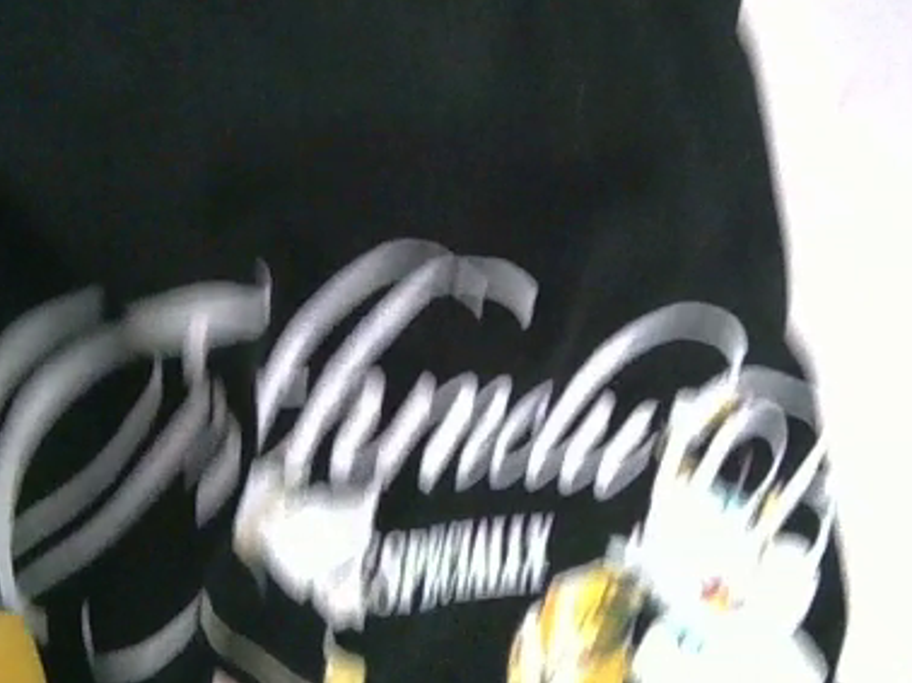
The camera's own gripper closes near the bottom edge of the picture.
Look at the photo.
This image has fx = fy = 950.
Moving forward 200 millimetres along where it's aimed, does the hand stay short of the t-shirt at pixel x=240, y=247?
no
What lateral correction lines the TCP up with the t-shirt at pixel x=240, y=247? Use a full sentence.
The arm's lateral step to align the jaws with the t-shirt at pixel x=240, y=247 is 48 millimetres to the left.
